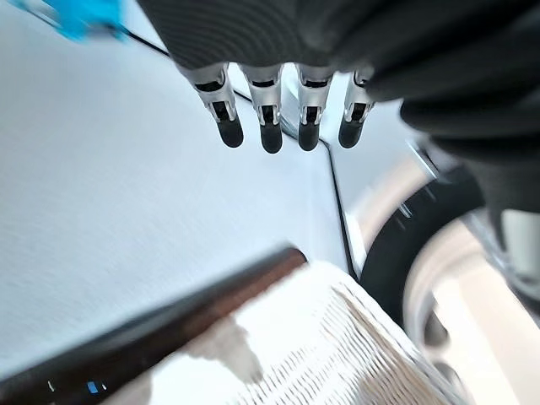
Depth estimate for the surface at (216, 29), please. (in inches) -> Maybe 2.6in.
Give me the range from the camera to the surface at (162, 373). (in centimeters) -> About 16.9cm.
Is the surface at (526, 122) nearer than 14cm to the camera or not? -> yes
